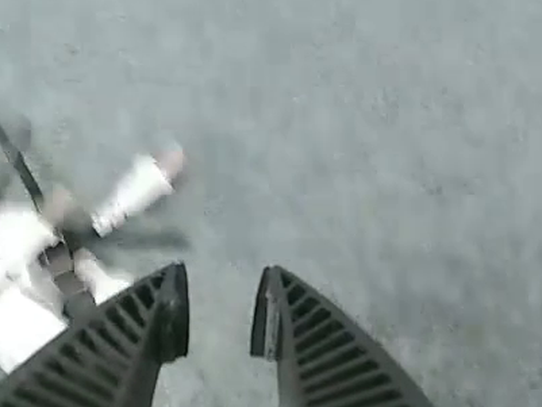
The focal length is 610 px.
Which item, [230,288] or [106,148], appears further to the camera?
[106,148]

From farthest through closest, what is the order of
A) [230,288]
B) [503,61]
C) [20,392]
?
[503,61] > [230,288] > [20,392]

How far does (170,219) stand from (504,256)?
0.484ft

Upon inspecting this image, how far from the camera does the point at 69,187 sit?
0.290 meters

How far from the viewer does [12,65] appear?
13.00 inches

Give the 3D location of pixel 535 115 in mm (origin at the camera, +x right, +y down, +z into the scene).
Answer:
(133, -45, 321)

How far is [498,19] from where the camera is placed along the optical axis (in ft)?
1.196

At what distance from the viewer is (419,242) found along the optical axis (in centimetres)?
27.8

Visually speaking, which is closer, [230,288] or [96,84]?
[230,288]

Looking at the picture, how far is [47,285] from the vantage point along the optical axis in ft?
0.853

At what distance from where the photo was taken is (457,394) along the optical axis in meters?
0.250

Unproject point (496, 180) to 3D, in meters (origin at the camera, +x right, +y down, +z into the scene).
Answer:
(0.104, -0.011, 0.294)

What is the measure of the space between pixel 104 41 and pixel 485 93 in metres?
0.209

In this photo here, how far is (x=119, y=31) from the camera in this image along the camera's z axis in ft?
1.125

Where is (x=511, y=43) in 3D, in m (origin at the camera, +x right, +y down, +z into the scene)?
(0.134, -0.090, 0.352)

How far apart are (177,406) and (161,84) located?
16.5 cm

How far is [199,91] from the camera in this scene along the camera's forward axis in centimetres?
32.0

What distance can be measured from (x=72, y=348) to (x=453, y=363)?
19.1 cm

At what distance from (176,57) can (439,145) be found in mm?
146

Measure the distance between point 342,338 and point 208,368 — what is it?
154 mm

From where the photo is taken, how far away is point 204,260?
27.2 centimetres

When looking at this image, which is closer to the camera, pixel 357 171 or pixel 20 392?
pixel 20 392

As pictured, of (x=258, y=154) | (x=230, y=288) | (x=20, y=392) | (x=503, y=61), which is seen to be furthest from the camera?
(x=503, y=61)
